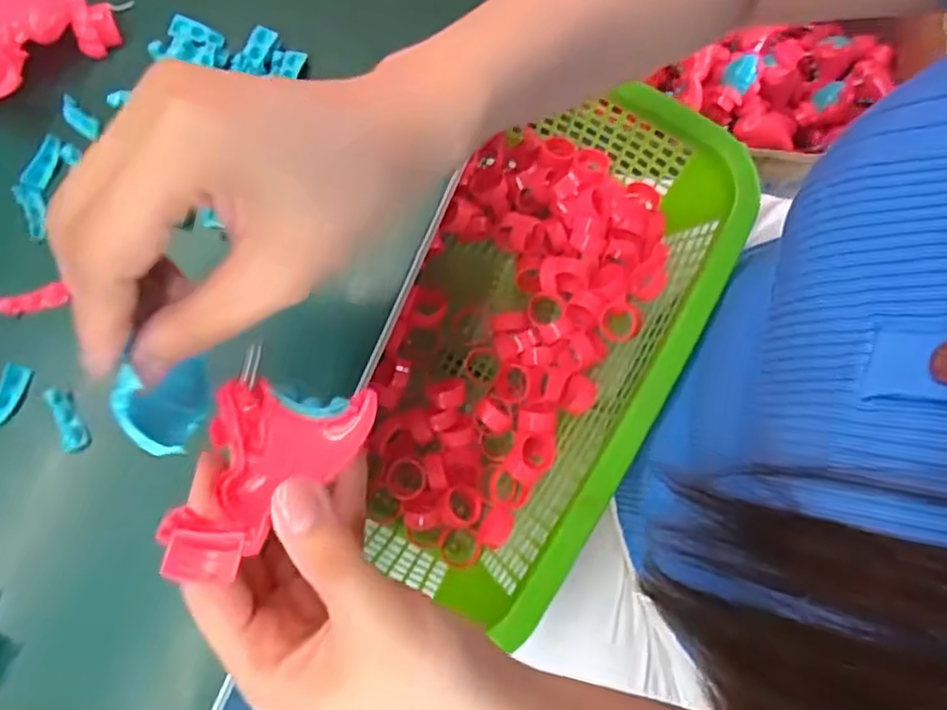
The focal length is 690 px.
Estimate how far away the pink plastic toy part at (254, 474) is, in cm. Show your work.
Edge pixels: (264, 381), (175, 583)
Real size ≈ 7.6 cm
Size in the image = √((264 - 175)² + (583 - 381)²) = 221 px
Depth = focal length · real size / size in the image = 690 · 7.6 / 221 = 23.7 cm
